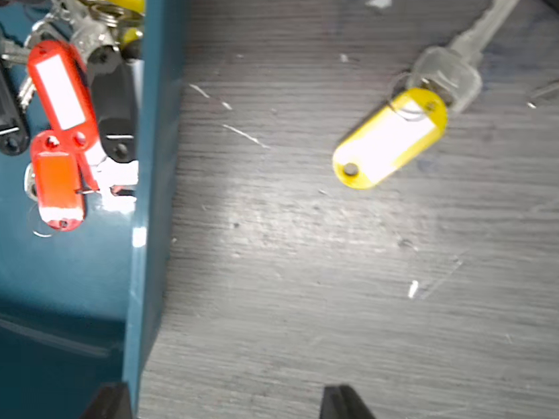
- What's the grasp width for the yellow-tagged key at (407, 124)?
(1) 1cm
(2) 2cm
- 2
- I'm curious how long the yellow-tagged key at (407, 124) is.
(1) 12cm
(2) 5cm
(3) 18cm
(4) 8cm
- 2
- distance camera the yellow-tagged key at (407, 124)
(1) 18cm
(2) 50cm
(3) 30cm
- 1
